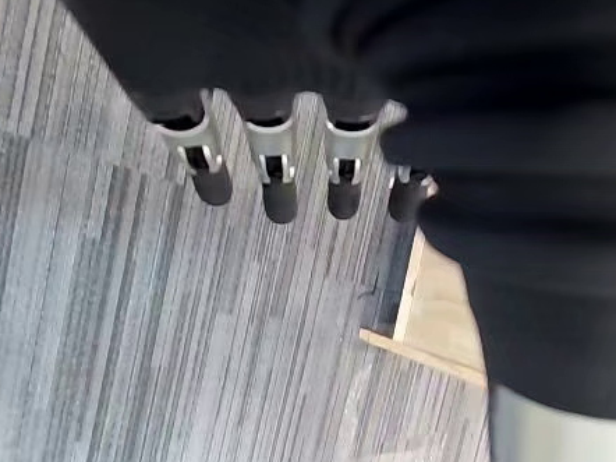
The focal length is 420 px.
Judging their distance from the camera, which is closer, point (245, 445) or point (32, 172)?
point (32, 172)

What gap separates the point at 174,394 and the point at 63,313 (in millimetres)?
229

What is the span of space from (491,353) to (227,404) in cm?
79.5

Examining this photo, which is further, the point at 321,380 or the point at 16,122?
the point at 321,380

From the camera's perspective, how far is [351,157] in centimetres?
15.1

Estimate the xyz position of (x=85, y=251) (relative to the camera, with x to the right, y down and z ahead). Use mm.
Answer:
(-321, 33, 622)

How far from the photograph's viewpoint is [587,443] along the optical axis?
0.195ft

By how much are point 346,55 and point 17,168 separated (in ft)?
2.096

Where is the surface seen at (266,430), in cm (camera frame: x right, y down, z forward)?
(-8.5, 41.1, 83.5)

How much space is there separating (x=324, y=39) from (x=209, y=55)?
1.06 inches

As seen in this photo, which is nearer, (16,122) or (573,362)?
(573,362)

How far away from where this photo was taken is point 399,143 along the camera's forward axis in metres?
0.069

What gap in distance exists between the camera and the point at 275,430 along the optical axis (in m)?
0.847

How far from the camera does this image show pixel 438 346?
0.789 m

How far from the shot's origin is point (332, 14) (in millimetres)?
66

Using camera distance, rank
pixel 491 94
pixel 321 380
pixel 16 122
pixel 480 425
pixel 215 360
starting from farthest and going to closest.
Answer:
pixel 480 425
pixel 321 380
pixel 215 360
pixel 16 122
pixel 491 94

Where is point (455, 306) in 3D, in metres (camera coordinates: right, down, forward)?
(0.278, 0.144, 0.775)

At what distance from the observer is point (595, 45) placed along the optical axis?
4.6 centimetres

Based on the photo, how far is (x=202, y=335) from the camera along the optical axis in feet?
2.399

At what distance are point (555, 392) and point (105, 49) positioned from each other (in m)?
0.103

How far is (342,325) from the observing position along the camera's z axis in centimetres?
91.9

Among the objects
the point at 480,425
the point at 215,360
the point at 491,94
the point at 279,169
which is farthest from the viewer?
the point at 480,425
